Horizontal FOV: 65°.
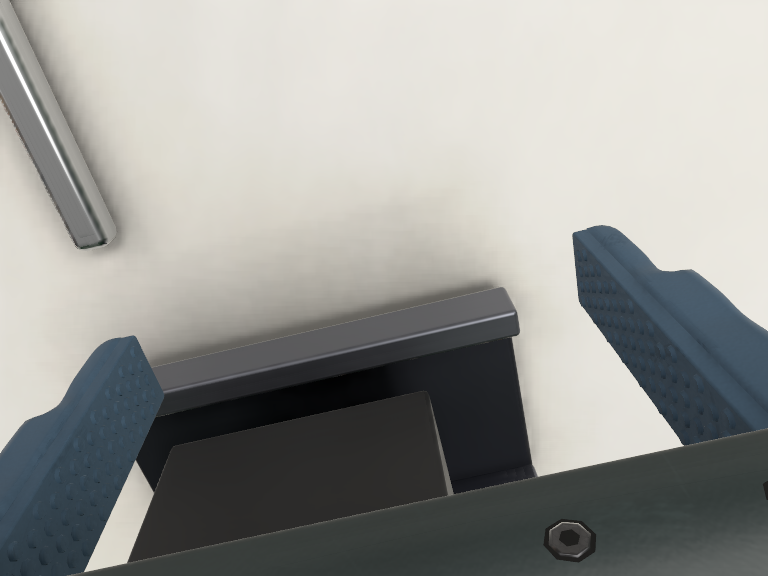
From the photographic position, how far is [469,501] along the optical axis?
0.063 metres

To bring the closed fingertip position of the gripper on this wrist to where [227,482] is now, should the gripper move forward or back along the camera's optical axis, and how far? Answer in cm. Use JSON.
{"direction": "forward", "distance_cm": 4.9}

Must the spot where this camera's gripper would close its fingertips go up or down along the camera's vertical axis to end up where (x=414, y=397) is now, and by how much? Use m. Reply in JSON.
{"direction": "down", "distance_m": 0.032}

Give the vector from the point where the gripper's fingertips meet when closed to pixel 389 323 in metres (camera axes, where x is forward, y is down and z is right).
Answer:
(0.085, 0.007, 0.009)

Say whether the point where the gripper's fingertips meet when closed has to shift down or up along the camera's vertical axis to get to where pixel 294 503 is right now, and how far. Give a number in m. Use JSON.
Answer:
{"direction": "down", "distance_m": 0.059}

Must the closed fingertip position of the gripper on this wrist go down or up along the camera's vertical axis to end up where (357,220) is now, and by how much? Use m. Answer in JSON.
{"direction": "up", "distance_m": 0.034}

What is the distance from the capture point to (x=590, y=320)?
266 mm

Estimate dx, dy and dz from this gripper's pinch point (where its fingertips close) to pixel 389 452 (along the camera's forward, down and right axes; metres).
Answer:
(0.044, 0.046, 0.008)

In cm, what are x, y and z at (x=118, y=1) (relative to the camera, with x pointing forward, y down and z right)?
(20.1, -9.6, -8.9)

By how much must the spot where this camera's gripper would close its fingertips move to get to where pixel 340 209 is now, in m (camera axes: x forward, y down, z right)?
(0.084, -0.038, -0.011)

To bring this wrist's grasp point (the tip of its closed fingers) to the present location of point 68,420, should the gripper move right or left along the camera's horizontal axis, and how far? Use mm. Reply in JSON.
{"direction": "left", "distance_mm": 57}

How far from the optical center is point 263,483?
0.648 feet

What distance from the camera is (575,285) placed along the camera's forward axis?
257 mm

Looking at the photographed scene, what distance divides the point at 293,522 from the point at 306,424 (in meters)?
0.045

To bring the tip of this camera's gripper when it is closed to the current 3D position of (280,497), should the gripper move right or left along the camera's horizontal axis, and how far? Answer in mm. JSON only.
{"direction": "left", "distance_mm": 26}

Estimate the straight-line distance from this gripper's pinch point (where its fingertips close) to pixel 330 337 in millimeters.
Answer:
89

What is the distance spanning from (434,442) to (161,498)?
9.4cm

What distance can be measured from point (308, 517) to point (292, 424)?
47 millimetres

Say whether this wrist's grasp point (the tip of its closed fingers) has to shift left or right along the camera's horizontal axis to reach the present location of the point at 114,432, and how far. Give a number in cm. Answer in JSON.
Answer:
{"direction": "left", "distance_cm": 5.2}

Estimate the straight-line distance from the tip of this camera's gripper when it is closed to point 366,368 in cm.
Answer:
8.4
